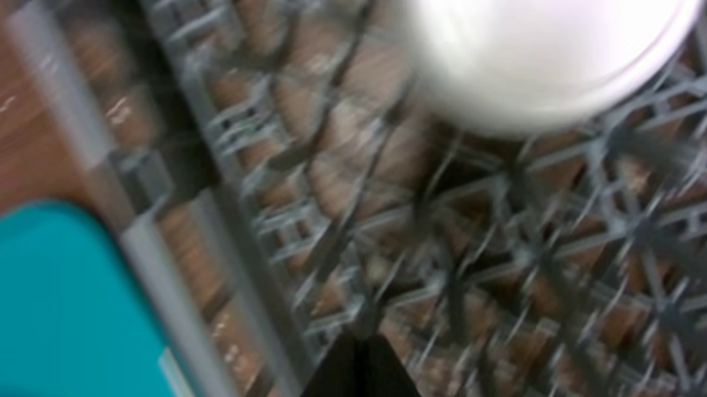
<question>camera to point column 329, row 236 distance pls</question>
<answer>Approximately 26.8 centimetres</answer>
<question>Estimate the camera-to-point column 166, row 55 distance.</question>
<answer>Approximately 25.1 centimetres</answer>
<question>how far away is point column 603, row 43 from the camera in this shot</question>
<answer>Approximately 14.3 centimetres</answer>
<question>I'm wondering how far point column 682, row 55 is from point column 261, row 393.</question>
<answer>Approximately 27.3 centimetres</answer>
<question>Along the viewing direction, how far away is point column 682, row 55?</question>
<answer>Approximately 21.5 centimetres</answer>
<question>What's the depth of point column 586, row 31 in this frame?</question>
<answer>Approximately 14.3 centimetres</answer>
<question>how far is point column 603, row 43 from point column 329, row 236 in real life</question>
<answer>Approximately 17.6 centimetres</answer>
